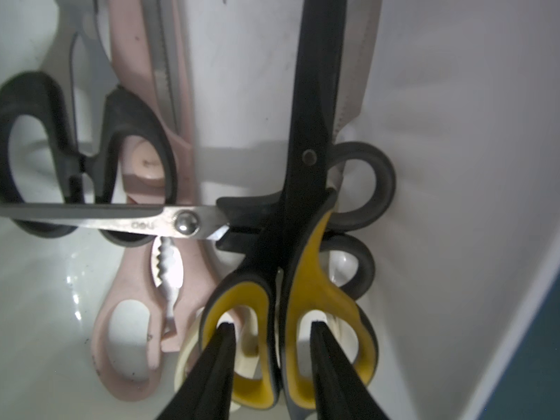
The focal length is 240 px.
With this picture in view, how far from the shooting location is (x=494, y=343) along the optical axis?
0.07 m

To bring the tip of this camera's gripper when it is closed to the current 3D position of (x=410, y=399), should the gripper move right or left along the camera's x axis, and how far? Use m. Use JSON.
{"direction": "right", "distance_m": 0.049}

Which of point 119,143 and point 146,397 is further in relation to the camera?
point 146,397

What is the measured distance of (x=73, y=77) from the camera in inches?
2.76

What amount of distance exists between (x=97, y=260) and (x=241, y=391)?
3.35 inches

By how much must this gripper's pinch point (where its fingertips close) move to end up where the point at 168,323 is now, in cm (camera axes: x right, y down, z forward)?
(-5.7, 0.6, 2.5)

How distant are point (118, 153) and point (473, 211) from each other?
11.4 centimetres

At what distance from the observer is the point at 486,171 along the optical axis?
0.07 m

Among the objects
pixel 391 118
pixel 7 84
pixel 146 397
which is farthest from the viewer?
pixel 146 397

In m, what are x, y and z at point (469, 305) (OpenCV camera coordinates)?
(0.054, 0.025, 0.072)

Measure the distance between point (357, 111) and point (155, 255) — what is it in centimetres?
10.6

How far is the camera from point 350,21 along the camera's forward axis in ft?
0.29

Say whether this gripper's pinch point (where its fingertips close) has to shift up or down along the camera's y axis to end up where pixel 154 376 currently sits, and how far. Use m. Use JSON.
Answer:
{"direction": "down", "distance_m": 0.038}

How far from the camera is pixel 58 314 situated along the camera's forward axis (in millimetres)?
101

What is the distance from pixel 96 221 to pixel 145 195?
0.02 m

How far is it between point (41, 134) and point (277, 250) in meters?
0.10

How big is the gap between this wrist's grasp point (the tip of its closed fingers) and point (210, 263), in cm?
4.3

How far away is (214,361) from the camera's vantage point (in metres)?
0.07

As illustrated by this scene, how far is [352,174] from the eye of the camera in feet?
0.33

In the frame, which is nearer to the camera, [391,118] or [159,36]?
[159,36]

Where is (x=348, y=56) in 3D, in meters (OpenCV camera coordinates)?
(0.025, -0.054, 0.090)

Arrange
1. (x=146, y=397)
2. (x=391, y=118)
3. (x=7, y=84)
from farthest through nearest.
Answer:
(x=146, y=397)
(x=391, y=118)
(x=7, y=84)

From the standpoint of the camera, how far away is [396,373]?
0.317 feet

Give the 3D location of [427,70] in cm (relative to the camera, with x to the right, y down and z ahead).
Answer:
(5.1, -4.6, 8.6)

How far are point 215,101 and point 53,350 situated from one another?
127mm

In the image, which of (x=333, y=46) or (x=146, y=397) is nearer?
(x=333, y=46)

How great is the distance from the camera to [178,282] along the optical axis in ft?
0.37
